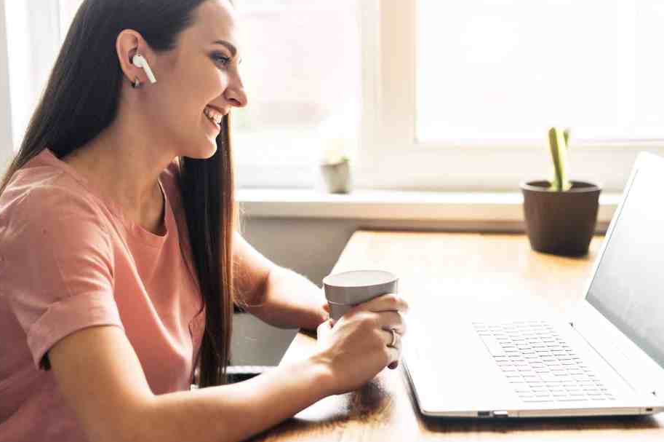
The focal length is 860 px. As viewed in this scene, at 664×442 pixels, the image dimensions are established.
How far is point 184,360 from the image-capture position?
119cm

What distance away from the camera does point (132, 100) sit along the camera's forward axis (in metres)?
1.15

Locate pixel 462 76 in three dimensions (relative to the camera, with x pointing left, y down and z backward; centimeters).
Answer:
(-32, -35, -208)

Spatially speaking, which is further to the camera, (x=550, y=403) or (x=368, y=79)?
(x=368, y=79)

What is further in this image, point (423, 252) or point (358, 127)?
point (358, 127)

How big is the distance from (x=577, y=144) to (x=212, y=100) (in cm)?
112

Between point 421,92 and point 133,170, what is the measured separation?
3.56 ft

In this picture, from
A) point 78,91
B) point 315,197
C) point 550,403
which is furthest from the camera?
point 315,197

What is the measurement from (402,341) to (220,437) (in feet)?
1.16

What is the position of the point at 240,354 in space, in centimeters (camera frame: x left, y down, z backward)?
(23, 33, -212)

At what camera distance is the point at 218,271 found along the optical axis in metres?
1.31

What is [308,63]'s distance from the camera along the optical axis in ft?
7.02

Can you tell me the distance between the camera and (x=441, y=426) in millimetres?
888

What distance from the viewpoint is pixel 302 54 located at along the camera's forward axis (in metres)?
2.14

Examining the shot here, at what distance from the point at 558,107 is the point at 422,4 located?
412mm

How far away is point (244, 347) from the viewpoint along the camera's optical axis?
210 centimetres

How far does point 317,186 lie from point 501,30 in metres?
0.58

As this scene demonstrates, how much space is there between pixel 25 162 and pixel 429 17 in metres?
1.22

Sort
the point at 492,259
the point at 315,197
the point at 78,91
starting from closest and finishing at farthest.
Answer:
1. the point at 78,91
2. the point at 492,259
3. the point at 315,197

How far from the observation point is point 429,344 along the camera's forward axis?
112 centimetres

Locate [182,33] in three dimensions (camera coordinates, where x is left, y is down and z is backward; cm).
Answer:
(20, -25, -115)

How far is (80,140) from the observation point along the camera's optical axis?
1132 mm

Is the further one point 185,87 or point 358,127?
point 358,127
